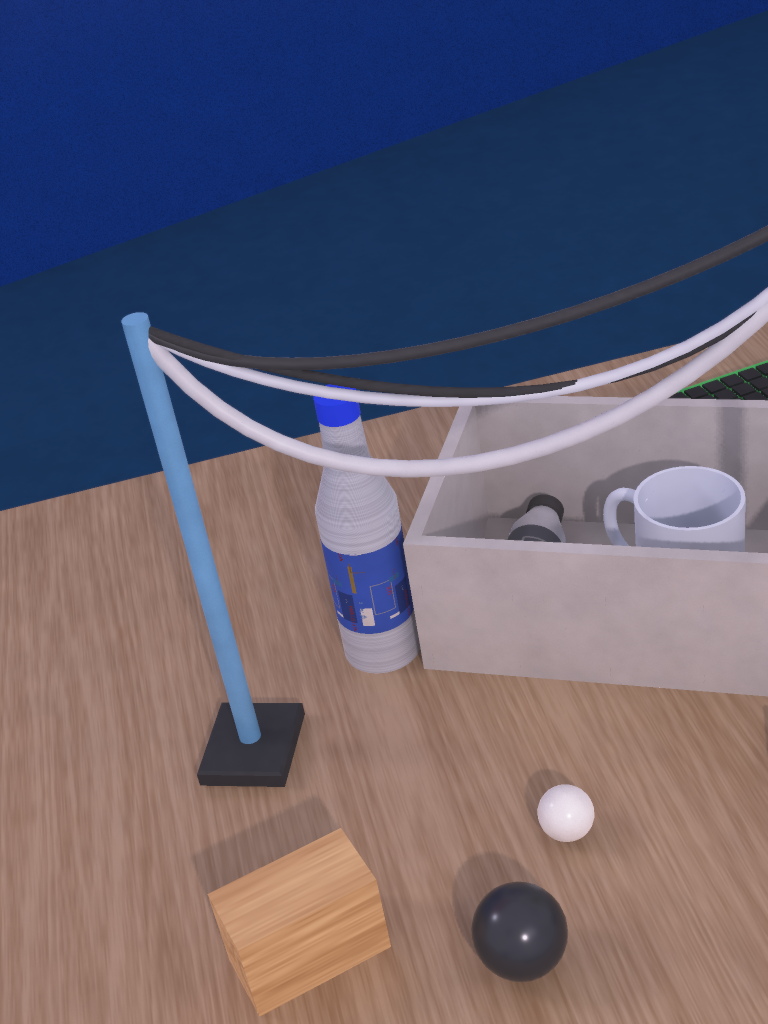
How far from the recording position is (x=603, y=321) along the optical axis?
3.050m

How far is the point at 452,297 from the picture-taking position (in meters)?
3.240

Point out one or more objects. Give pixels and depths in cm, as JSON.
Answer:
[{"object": "block", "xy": [300, 920], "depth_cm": 81.2}, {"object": "bottle", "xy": [363, 550], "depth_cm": 99.7}]

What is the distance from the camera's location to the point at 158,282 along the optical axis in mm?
3530

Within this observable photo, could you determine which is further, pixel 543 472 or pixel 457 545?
pixel 543 472

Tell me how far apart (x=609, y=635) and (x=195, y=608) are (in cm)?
35.8

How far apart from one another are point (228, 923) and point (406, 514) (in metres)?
0.487

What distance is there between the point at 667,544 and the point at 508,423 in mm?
194

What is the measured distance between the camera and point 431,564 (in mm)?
998

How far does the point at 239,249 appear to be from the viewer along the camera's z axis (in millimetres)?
3622

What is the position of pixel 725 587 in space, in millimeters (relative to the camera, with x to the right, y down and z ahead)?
(229, 51, 941)

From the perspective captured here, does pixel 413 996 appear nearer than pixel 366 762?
Yes

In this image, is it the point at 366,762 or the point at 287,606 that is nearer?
the point at 366,762

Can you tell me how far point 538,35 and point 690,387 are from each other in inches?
122.84

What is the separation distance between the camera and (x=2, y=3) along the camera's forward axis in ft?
10.930

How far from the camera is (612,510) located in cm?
107.8

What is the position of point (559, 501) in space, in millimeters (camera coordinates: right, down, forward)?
(144, -9, 1152)

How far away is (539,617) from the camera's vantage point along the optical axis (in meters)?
1.001
